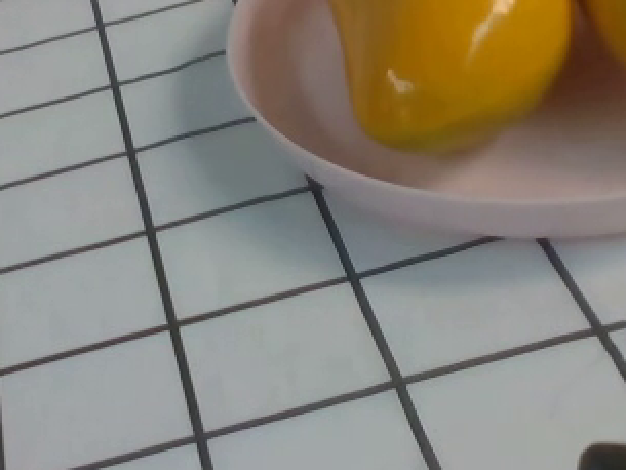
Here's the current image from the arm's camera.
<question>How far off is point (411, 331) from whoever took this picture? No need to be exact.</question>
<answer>31 cm</answer>
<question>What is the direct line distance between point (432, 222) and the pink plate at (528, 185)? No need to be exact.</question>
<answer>3 cm</answer>
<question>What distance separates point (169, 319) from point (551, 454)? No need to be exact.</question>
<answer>10 cm</answer>
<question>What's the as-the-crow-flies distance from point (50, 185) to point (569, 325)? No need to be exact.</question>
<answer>16 cm</answer>
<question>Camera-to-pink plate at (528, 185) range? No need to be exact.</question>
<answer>34 cm</answer>
